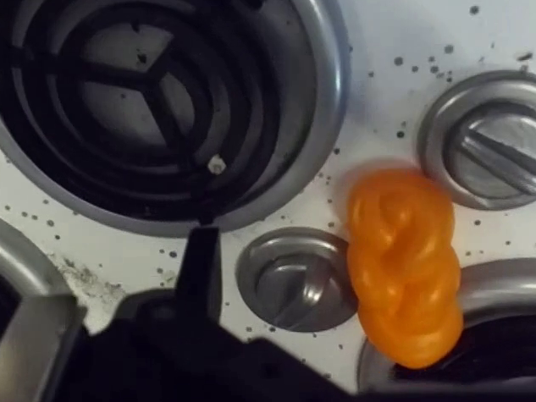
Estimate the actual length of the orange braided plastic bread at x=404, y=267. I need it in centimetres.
~7.5 centimetres.

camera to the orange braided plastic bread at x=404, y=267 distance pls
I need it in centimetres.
~21.4 centimetres.

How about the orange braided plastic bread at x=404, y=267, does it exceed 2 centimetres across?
Yes.

